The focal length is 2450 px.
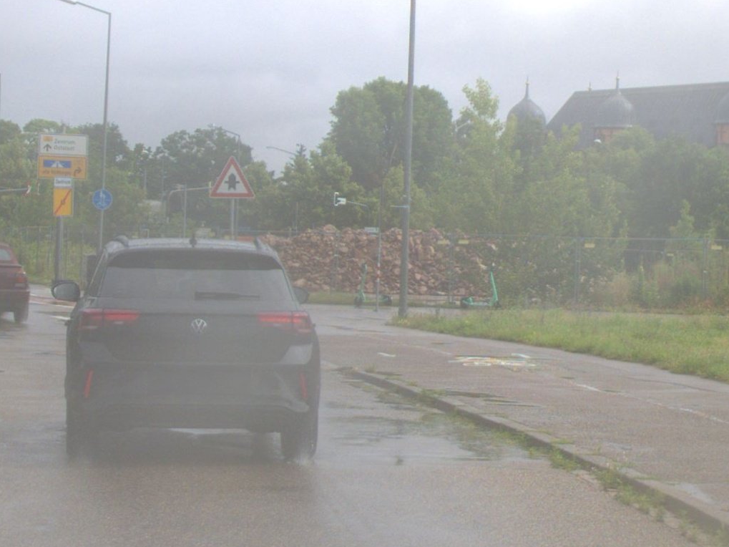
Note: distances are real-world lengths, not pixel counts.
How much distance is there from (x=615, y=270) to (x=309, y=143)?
26390mm

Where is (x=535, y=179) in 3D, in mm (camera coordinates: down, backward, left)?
(-2657, -69676, -4848)

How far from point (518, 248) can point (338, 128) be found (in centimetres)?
2594

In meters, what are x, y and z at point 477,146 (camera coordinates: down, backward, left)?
(-3.53, -68.76, -3.16)

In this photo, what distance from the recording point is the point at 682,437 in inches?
778

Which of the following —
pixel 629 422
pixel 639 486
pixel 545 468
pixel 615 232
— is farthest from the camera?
pixel 615 232

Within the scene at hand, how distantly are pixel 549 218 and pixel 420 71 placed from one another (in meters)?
25.9

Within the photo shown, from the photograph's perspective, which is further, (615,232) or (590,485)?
(615,232)

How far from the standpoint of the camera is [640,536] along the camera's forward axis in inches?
532

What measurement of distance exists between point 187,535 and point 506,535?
173 cm

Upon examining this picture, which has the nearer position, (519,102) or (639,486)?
(639,486)

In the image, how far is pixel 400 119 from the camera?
43.5m

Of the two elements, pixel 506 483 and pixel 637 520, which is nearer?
pixel 637 520

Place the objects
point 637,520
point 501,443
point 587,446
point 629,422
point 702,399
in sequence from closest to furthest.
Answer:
point 637,520 < point 587,446 < point 501,443 < point 629,422 < point 702,399

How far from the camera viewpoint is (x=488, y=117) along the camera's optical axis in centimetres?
6942

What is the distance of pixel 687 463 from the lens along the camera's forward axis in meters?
17.7

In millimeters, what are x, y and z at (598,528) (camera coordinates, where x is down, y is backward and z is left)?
(1412, -13744, -1309)

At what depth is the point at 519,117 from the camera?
69.4 meters

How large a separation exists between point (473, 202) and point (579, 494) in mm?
53493

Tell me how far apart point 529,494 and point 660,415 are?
655cm

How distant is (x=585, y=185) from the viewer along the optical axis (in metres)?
68.0

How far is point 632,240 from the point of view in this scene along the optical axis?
68.5m

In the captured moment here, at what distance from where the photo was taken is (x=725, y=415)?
73.2ft
